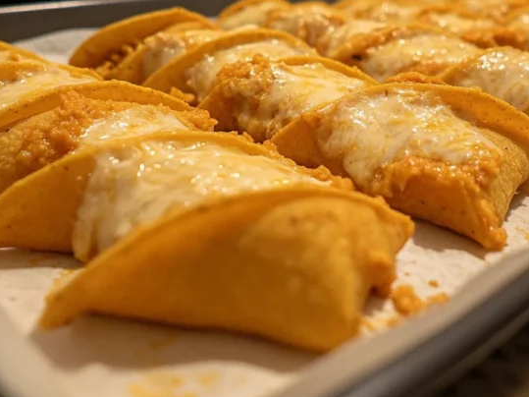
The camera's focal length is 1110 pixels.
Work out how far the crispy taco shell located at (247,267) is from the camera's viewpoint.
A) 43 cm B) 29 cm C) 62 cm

A

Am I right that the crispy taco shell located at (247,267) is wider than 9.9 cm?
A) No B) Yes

A

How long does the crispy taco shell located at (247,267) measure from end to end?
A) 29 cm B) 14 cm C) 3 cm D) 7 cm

B

